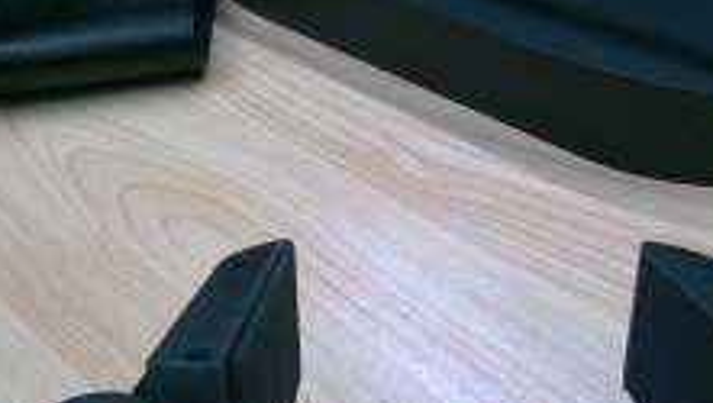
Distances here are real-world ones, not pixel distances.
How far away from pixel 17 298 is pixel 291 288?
119 millimetres

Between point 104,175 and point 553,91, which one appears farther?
point 104,175

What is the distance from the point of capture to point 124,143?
0.765 ft

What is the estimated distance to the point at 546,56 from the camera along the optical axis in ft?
0.634

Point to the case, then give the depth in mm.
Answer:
(17, 27), 261 mm

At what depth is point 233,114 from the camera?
239mm

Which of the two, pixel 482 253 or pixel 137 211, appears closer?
pixel 482 253

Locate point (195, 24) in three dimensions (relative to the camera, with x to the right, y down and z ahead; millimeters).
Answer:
(-54, -60, 251)

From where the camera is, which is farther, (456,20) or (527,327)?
(456,20)

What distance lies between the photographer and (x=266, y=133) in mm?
229

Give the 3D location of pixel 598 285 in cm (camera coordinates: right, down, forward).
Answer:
(6.0, 2.1, 16.8)

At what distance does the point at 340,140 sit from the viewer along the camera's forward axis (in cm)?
22.2

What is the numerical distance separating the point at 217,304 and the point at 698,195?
0.152m

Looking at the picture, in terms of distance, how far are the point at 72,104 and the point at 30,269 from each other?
0.078 m

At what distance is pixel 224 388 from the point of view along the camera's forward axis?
7.0 cm

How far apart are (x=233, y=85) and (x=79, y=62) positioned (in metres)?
0.051

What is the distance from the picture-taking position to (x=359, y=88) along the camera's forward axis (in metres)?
0.243

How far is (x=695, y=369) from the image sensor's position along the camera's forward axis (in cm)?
8.0
